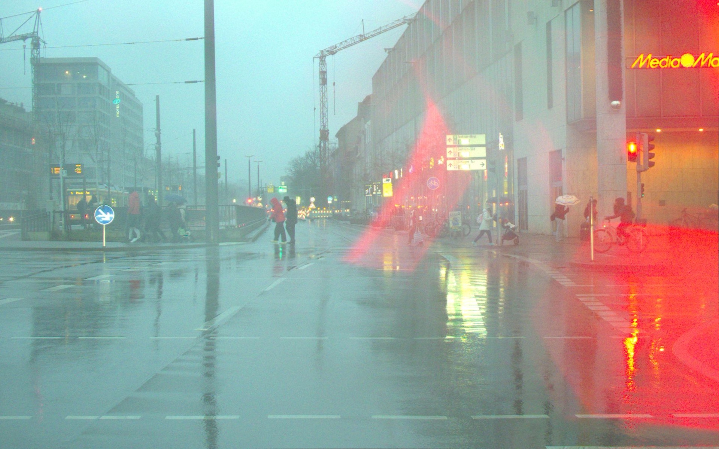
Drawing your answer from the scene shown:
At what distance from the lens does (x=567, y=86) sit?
5311 cm

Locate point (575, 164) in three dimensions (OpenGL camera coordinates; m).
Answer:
(8.81, 2.26, -51.91)

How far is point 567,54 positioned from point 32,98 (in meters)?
23.3

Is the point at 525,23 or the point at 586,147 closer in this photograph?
the point at 586,147

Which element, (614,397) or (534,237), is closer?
(614,397)

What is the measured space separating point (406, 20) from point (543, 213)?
10773 mm

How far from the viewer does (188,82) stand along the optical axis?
46390 millimetres

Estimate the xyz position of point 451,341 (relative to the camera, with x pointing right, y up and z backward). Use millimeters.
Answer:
(4250, -5400, -57488)

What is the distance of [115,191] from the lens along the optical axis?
4006cm

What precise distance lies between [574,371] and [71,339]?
82.9ft

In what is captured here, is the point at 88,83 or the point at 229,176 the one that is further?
the point at 229,176

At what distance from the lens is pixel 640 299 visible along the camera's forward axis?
149ft

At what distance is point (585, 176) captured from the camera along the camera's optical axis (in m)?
51.5

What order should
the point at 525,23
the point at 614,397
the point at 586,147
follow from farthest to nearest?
the point at 525,23, the point at 586,147, the point at 614,397

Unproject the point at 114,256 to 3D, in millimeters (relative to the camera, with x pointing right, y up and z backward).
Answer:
(-7581, -1140, -40081)

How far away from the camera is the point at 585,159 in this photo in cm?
5155

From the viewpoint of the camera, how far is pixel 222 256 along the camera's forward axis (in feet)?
133

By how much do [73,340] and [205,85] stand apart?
8894 millimetres

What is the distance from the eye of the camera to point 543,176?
58701 millimetres

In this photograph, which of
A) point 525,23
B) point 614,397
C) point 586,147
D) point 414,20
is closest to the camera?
point 614,397

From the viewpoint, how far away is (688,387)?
11711 mm

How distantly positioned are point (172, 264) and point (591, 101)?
1810cm

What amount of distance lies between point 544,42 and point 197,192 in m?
22.7
